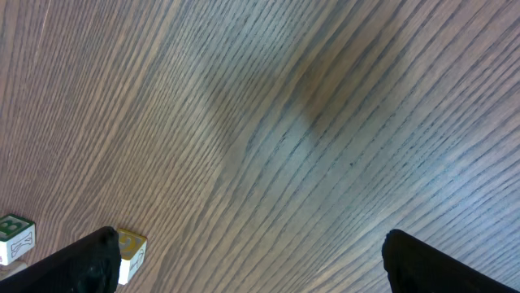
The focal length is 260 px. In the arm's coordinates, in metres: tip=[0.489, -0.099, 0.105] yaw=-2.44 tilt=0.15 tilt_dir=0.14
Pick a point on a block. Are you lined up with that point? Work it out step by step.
Block: pixel (17, 227)
Spot straight below the gripper: (277, 143)
Error right in the image ≈ -0.253 m
Error up in the image ≈ -0.100 m
Image right, in the arm's axes = (cos(yaw), sin(yaw)) = (cos(-2.44), sin(-2.44)) = (-0.764, -0.645)
Image up, in the arm's axes = (-sin(yaw), cos(yaw)) = (0.645, -0.764)
Move = error right * image right + error up * image up = -0.253 * (-0.764, -0.645) + (-0.100) * (0.645, -0.764) = (0.129, 0.240) m
Goal = tip + move = (0.489, -0.099) + (0.129, 0.240) = (0.618, 0.141) m
Length of the move = sqrt(0.129^2 + 0.240^2) = 0.272 m
Lined up (within 0.02 m)? 0.272 >= 0.02, so no
